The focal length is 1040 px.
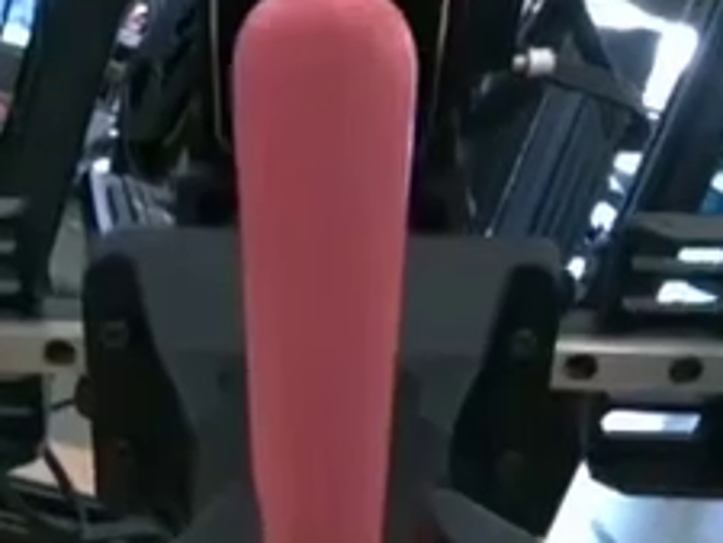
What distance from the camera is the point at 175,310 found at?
0.566ft

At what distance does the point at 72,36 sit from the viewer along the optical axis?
1.745ft

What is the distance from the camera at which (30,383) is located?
0.703 ft

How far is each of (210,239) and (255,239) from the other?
0.090m

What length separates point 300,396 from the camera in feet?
0.321

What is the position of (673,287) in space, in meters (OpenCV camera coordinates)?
(0.060, 0.004, 0.214)

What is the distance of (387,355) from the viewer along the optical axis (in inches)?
4.01

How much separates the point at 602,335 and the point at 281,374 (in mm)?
128

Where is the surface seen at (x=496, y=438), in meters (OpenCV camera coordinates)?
(0.024, 0.031, 0.192)

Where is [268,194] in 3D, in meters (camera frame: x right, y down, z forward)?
(-0.009, -0.007, 0.092)

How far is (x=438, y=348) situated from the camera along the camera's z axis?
17.0 cm

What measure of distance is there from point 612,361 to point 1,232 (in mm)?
124

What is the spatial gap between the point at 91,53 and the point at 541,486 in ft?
1.338

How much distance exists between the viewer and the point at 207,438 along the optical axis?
152 mm

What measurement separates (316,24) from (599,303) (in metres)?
0.138

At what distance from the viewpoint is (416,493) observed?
0.139 meters

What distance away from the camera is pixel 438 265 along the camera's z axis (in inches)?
7.18

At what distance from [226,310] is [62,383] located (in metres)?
0.073
